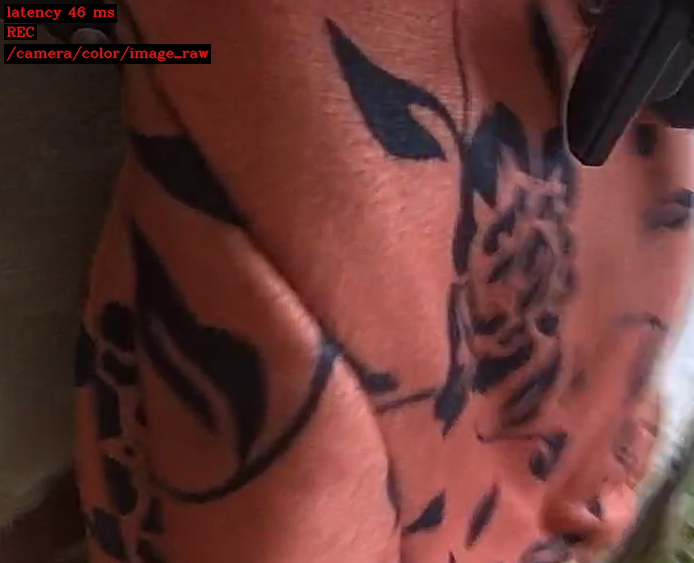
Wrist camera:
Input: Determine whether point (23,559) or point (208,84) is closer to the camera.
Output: point (208,84)
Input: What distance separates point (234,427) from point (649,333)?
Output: 0.151 m
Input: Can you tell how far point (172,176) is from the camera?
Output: 0.068 m
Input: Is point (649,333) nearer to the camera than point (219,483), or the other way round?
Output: point (219,483)
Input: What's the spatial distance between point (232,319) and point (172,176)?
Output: 0.019 m
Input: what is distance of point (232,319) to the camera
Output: 0.067 m
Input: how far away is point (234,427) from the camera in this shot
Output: 0.069 m
